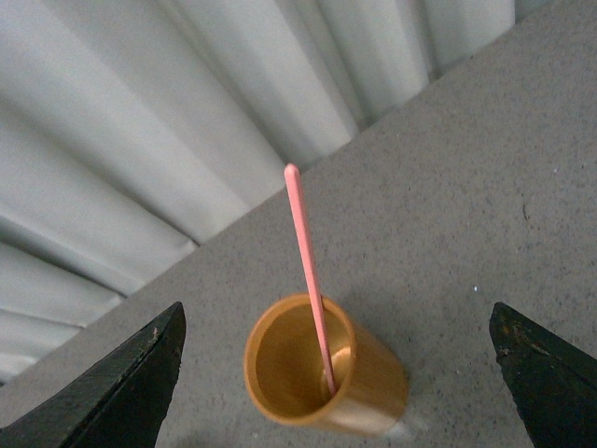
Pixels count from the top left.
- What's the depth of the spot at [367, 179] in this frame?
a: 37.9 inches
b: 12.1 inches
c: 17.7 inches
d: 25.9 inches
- c: 17.7 inches
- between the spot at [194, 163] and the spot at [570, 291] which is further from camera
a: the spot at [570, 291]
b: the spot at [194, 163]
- b: the spot at [194, 163]
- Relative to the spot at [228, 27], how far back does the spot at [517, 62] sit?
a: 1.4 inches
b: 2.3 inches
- b: 2.3 inches
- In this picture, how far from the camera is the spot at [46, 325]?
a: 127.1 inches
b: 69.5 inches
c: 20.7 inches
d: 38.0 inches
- c: 20.7 inches
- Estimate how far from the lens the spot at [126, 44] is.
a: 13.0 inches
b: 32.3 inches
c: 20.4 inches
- a: 13.0 inches
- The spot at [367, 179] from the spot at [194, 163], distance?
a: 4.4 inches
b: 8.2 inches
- b: 8.2 inches
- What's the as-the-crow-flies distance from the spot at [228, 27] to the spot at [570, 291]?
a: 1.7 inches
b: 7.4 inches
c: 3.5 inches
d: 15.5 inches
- d: 15.5 inches
